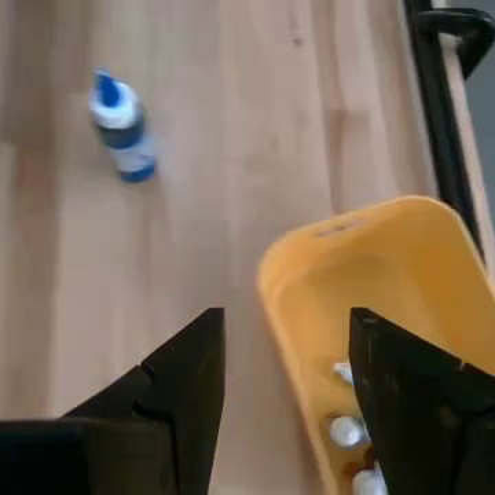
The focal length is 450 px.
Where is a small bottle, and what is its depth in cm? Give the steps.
Pixel: (114, 105)
Edge pixels: (101, 134), (143, 115)
Span in pixels = √((143 − 101)² + (134 − 115)²) = 46 px
Physical span ≈ 3.1 cm
Distance = focal length × physical span / span in pixels = 450 × 3.1 / 46 = 30.3 cm
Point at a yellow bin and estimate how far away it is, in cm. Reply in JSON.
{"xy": [384, 259], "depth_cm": 36.2}
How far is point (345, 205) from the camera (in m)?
0.379
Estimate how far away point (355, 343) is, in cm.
9.9
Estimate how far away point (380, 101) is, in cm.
41.2
